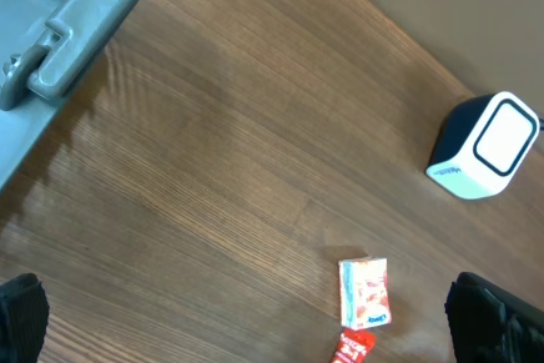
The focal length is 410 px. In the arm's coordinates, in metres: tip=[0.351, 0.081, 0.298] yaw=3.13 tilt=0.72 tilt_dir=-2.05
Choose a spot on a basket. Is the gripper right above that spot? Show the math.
Basket: pixel (96, 24)
Going straight down, the gripper lands at: (123, 239)
Gap right in the image ≈ -0.039 m
Gap up in the image ≈ 0.113 m
Image right, in the arm's axes = (cos(yaw), sin(yaw)) = (cos(3.13), sin(3.13)) = (-1.000, 0.012)
Image up, in the arm's axes = (-sin(yaw), cos(yaw)) = (-0.012, -1.000)
Move = gap right * image right + gap up * image up = -0.039 * (-1.000, 0.012) + 0.113 * (-0.012, -1.000) = (0.038, -0.113) m
Target = tip + move = (0.351, 0.081) + (0.038, -0.113) = (0.389, -0.032) m
Length of the move = sqrt(0.038^2 + (-0.113)^2) = 0.119 m
Lined up (within 0.02 m)? 0.119 >= 0.02, so no
